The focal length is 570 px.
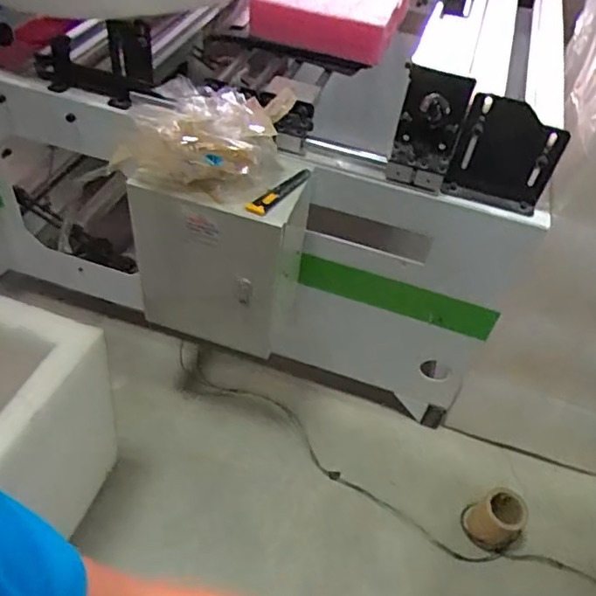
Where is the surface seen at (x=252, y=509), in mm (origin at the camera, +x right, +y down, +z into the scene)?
(-116, 544, 1474)

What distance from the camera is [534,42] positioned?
1.446 m

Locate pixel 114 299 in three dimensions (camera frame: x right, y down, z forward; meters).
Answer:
(-0.529, 0.004, 1.652)

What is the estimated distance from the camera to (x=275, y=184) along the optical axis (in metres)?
1.053

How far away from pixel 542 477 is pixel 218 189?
1.102 m

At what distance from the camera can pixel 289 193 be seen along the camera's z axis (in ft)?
3.400

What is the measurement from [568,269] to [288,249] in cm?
54.6

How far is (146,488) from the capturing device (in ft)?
4.743

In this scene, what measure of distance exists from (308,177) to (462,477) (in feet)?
2.905

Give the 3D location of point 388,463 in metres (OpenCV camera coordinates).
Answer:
(0.236, 0.433, 1.494)

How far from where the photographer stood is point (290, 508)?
4.833 ft

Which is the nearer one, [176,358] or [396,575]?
[396,575]

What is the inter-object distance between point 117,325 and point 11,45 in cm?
83.8

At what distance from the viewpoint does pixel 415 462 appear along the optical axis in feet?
4.909

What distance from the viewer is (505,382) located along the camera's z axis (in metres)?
1.375

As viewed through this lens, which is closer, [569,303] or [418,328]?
[569,303]

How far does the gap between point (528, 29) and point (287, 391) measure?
3.662ft

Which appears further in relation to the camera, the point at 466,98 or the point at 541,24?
the point at 541,24

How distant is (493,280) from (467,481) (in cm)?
57.6

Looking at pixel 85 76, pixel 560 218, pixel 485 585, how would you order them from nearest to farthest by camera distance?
pixel 560 218, pixel 85 76, pixel 485 585

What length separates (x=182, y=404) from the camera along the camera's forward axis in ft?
5.130

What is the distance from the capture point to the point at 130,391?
62.44 inches

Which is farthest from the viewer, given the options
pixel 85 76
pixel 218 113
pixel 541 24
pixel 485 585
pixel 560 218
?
pixel 541 24
